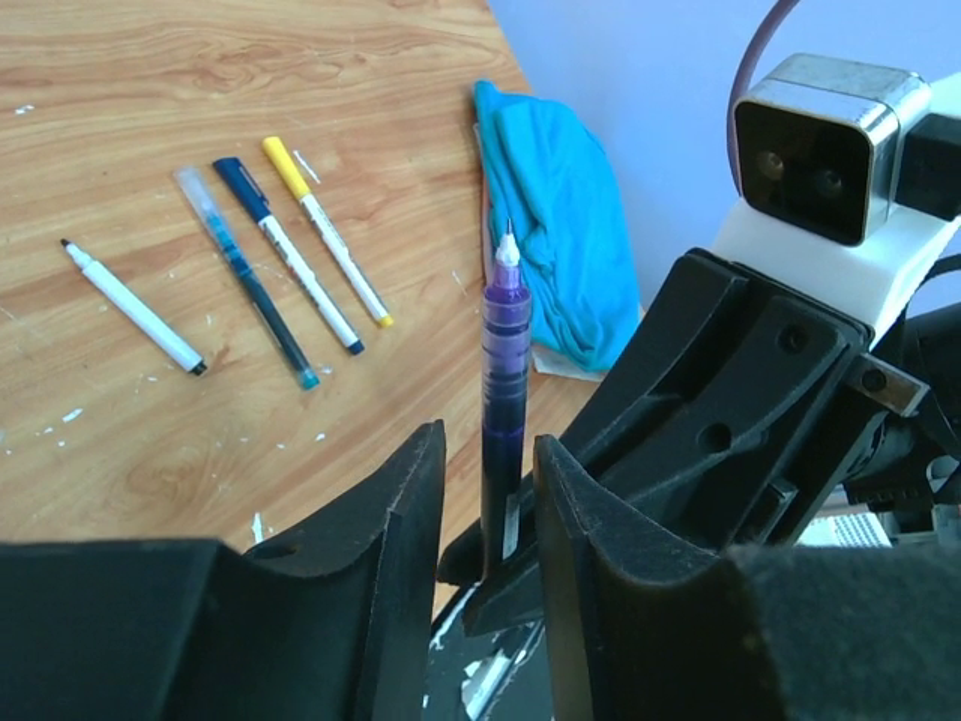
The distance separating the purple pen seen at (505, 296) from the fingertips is 5.2 cm.
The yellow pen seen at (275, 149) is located 30.4 cm from the end effector's fingertips.
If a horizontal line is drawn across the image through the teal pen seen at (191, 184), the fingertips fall below it.
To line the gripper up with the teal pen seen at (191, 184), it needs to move 17.1 cm to the left.
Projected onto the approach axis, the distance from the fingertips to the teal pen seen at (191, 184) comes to 20.1 cm.
